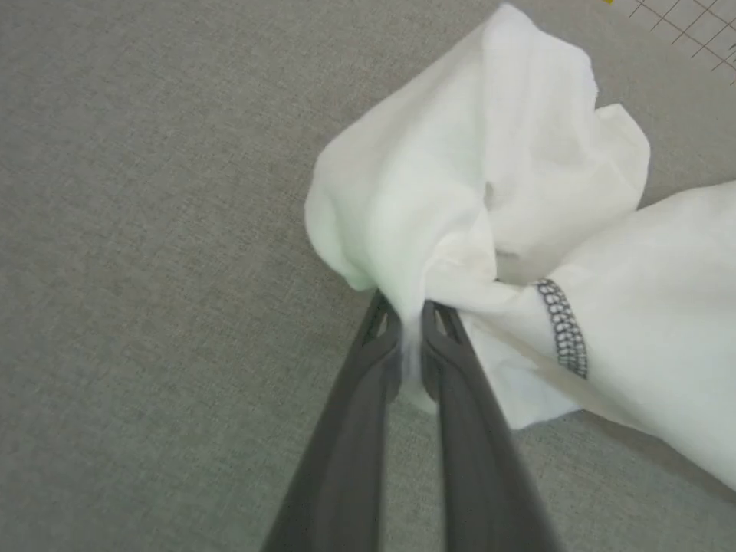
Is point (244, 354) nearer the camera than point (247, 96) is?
Yes
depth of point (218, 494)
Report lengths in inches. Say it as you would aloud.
Six inches
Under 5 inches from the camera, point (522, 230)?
No
